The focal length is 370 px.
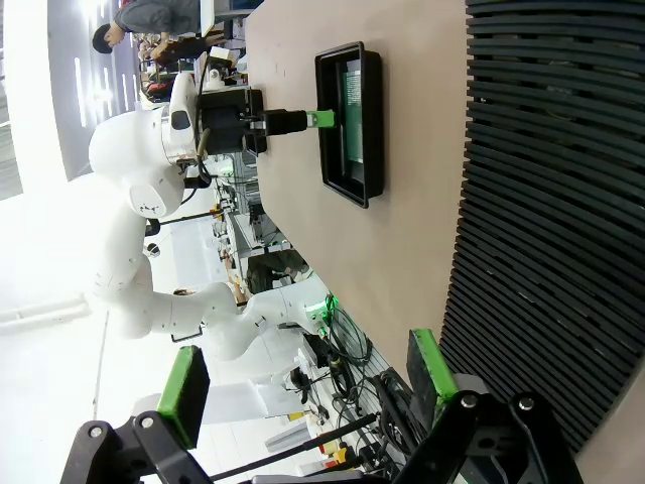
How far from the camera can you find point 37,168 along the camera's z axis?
2.934 m

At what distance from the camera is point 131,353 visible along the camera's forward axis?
327.7 centimetres

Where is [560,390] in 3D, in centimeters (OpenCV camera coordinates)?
(16.9, 10.1, 20.8)

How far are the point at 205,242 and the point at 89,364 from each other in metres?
1.969

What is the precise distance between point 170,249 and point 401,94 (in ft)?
8.906

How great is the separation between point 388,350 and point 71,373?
371.6 centimetres

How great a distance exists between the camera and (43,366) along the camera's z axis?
113.30 inches

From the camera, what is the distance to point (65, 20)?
286.1 centimetres

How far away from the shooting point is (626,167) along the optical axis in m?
0.144

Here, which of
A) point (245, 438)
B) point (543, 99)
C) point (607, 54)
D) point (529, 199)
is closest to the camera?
point (607, 54)

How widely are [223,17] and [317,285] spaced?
4.979 feet

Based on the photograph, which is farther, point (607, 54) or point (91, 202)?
point (91, 202)

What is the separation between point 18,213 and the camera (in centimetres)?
294.9

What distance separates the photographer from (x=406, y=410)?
75.3cm

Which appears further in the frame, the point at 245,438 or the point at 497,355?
the point at 245,438

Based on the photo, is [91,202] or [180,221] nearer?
[180,221]

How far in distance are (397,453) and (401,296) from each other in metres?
0.612

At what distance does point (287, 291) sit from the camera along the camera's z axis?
3.619ft

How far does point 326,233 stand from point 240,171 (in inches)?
78.60

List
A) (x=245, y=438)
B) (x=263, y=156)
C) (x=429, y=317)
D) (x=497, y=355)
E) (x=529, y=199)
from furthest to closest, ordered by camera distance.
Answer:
(x=245, y=438) > (x=263, y=156) > (x=429, y=317) > (x=497, y=355) > (x=529, y=199)

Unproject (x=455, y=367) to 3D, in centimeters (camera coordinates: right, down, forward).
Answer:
(12.8, 11.5, 32.7)

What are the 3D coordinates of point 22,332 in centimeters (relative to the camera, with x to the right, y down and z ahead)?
(-360.2, 99.4, 321.4)

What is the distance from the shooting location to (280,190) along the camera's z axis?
0.888 m
